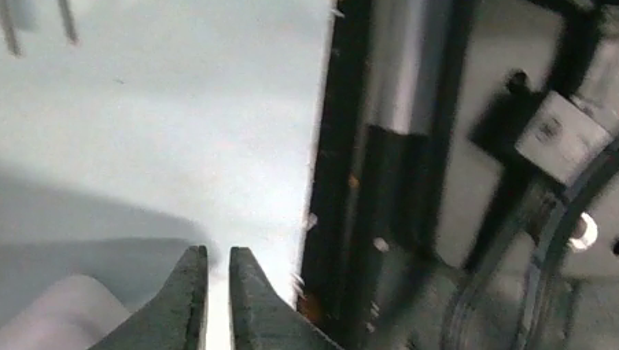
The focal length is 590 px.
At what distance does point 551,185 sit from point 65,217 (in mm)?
125

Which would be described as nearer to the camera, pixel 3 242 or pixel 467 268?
pixel 3 242

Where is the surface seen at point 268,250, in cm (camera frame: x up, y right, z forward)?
(-2.1, -1.2, 16.0)

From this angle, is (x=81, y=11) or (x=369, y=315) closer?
(x=81, y=11)

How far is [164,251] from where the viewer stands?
5.99 inches

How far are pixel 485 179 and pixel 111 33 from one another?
0.333 ft

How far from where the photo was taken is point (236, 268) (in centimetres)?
12.2

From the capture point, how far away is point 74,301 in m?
0.13

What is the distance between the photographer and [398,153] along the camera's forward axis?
160mm

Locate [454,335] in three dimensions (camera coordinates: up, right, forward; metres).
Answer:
(-0.046, 0.040, 0.173)

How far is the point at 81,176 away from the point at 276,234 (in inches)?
2.10

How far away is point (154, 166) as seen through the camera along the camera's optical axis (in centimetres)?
14.7

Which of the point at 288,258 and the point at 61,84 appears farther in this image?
the point at 288,258

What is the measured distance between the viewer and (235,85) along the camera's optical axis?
14.9 centimetres

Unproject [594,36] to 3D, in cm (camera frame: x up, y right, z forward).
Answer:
(3.4, 6.9, 15.7)

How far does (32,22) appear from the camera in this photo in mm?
133

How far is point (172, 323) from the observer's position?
91 millimetres

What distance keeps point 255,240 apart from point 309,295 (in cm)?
2.3

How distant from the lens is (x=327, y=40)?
0.504 feet

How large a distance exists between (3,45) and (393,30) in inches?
3.81

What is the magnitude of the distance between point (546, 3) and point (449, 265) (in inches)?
2.75
